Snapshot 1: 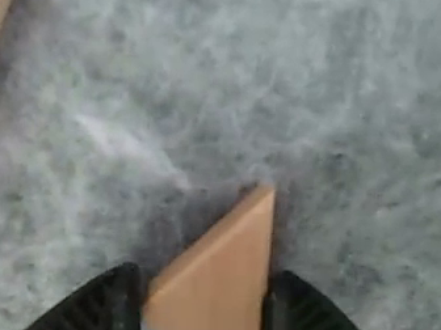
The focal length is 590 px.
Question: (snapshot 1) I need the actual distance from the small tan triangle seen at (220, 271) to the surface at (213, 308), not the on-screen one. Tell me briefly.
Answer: 8mm

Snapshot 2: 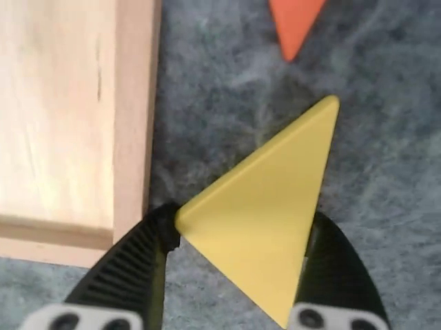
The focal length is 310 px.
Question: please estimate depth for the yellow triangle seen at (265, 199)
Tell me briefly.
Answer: Roughly 107mm from the viewpoint.

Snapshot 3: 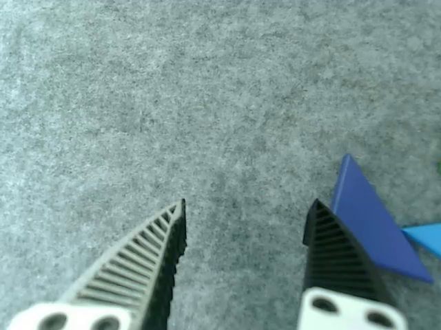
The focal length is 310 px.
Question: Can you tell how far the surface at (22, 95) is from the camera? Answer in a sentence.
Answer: It's roughly 181mm from the lens.

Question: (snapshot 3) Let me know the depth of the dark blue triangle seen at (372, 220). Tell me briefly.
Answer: 130mm.

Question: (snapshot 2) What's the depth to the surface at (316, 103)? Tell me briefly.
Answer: Approximately 98mm.

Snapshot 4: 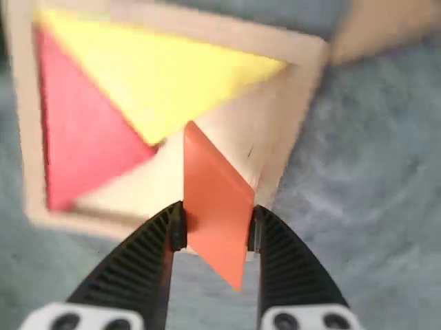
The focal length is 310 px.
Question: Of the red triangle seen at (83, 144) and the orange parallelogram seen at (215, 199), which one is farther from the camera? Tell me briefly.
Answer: Probably the red triangle.

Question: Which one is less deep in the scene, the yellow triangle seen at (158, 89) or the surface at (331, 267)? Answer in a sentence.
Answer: The yellow triangle seen at (158, 89) is the nearer one.

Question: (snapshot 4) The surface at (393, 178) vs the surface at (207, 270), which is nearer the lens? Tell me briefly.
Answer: the surface at (393, 178)

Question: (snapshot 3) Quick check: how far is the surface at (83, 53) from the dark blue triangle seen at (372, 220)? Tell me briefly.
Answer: approx 173mm

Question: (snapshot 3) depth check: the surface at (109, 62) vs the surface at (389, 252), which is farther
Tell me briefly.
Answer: The surface at (109, 62), by depth.

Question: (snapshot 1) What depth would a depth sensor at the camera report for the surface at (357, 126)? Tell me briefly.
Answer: Somewhere near 112mm.

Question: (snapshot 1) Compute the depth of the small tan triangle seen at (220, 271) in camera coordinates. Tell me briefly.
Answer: Looks like 112mm.

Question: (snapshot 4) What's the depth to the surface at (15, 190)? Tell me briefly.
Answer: 174mm from the camera.

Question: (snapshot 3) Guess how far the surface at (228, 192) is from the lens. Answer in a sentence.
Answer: The camera is 149mm from the surface at (228, 192).

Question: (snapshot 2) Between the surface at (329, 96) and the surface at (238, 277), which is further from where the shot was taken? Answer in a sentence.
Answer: My answer is the surface at (238, 277).

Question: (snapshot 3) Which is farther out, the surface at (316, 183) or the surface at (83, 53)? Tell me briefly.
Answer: Probably the surface at (83, 53).

